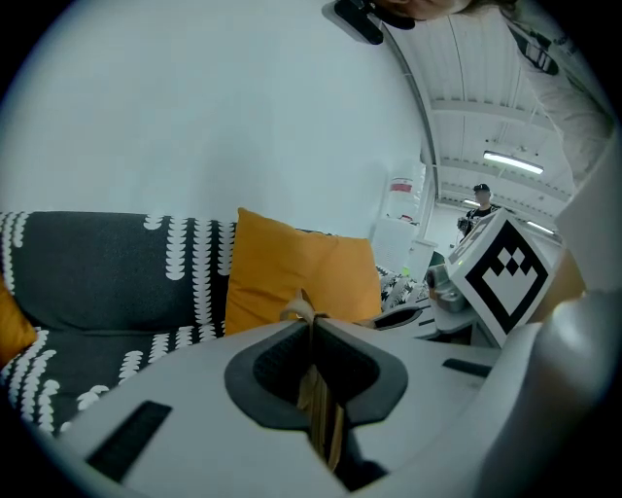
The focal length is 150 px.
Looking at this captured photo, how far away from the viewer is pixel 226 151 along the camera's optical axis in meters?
0.39

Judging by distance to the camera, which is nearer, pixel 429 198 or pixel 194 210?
pixel 194 210

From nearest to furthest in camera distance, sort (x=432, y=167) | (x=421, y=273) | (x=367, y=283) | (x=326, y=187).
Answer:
1. (x=367, y=283)
2. (x=326, y=187)
3. (x=421, y=273)
4. (x=432, y=167)

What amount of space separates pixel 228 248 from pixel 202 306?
0.647 ft

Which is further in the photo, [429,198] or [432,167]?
[429,198]

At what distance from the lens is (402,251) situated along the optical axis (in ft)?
3.36

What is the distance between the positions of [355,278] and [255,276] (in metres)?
0.33

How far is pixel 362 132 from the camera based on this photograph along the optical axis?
788 millimetres

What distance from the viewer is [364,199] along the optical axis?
1017 mm

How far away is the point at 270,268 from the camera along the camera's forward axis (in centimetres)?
37.1

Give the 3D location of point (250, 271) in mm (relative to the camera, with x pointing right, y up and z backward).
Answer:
(-155, -59, -355)

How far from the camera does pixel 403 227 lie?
3.297 ft

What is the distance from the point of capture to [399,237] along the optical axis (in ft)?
3.38

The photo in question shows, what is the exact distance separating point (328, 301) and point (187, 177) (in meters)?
0.57

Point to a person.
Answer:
(482, 199)

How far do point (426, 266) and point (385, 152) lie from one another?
1682 millimetres

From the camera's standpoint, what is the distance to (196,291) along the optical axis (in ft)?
1.16

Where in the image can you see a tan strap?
(322,412)

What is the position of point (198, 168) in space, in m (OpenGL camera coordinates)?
(-0.348, 0.248, -0.357)
